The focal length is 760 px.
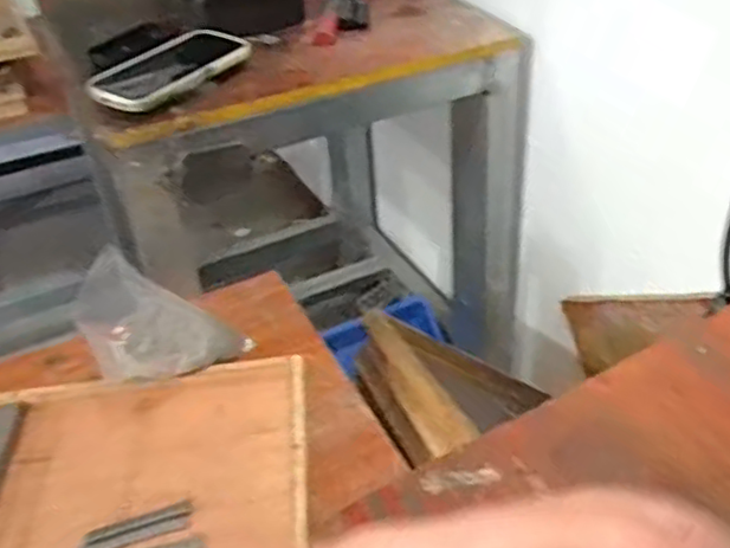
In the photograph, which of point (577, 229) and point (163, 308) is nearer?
point (163, 308)

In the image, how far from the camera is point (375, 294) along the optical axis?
165.3 cm

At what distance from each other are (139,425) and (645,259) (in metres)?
0.717

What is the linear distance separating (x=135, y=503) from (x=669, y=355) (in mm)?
495

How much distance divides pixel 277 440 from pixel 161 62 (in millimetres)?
461

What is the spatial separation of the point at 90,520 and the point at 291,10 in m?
0.631

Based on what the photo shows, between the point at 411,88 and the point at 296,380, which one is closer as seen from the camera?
the point at 296,380

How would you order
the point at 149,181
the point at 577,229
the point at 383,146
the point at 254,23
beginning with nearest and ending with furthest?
the point at 149,181 < the point at 254,23 < the point at 577,229 < the point at 383,146

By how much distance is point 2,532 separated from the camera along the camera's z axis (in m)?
0.703

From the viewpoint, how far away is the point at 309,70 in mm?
891

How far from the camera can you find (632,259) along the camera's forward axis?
1090 mm

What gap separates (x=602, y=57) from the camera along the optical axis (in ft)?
3.104

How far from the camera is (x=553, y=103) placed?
3.275 ft

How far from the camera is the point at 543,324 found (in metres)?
1.210

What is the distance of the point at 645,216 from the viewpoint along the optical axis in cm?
105.1

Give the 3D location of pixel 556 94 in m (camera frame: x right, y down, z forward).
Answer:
(0.258, -0.242, 0.988)

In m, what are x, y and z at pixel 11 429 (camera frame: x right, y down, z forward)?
(-0.336, 0.148, 0.781)

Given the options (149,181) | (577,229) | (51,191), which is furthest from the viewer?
(51,191)

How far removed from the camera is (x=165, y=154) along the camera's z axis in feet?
2.669

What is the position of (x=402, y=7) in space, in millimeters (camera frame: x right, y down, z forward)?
(52, -360, 1014)

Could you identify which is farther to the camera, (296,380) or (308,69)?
(308,69)

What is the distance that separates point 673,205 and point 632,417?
67.6 centimetres

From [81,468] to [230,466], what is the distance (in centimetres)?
14.5
